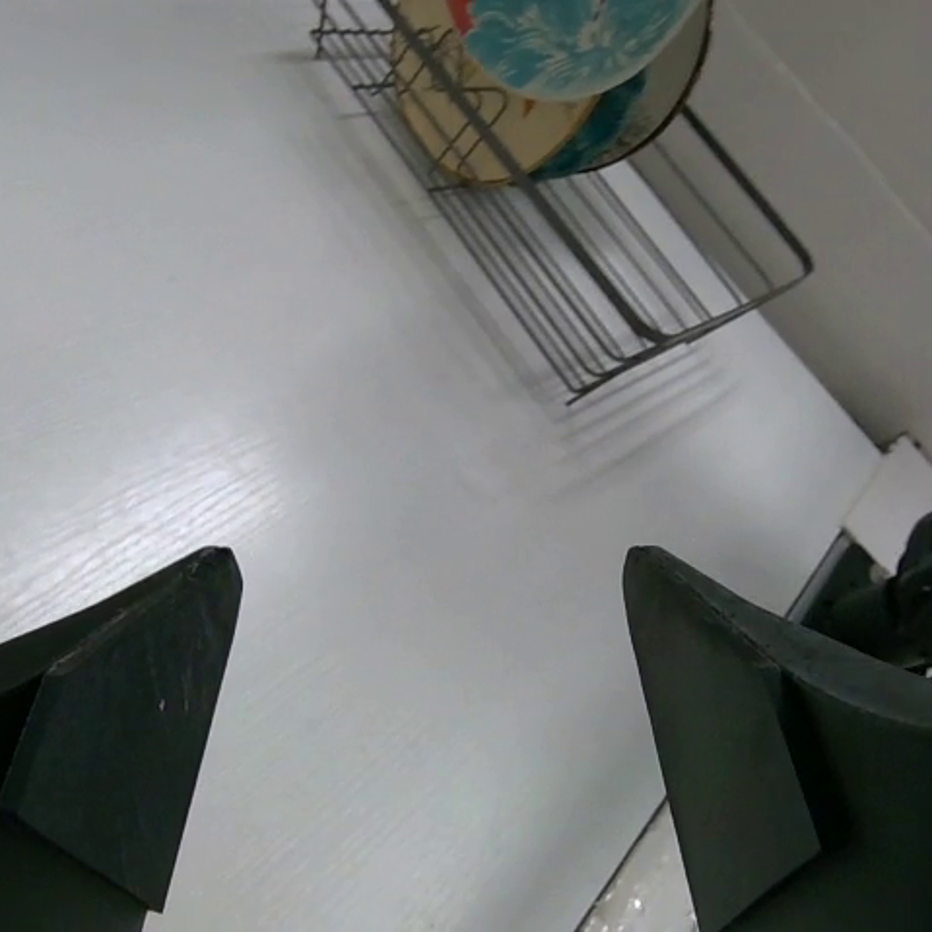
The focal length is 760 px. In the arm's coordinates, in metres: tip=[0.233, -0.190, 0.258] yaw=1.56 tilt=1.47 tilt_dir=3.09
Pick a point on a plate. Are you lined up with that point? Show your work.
Plate: pixel (550, 49)
Going straight down, the gripper lands at: (208, 784)
Error right in the picture: about 0.110 m
Error up in the picture: about 0.419 m
Picture right, in the arm's axes = (cos(yaw), sin(yaw)) = (cos(1.56), sin(1.56)) = (0.011, 1.000)
Picture up, in the arm's axes = (-sin(yaw), cos(yaw)) = (-1.000, 0.011)
Move = error right * picture right + error up * picture up = 0.110 * (0.011, 1.000) + 0.419 * (-1.000, 0.011) = (-0.418, 0.115) m
Target = tip + move = (0.233, -0.190) + (-0.418, 0.115) = (-0.185, -0.075) m
Length of the move = sqrt((-0.418)^2 + 0.115^2) = 0.434 m
Lined up (within 0.02 m)? 0.434 >= 0.02, so no
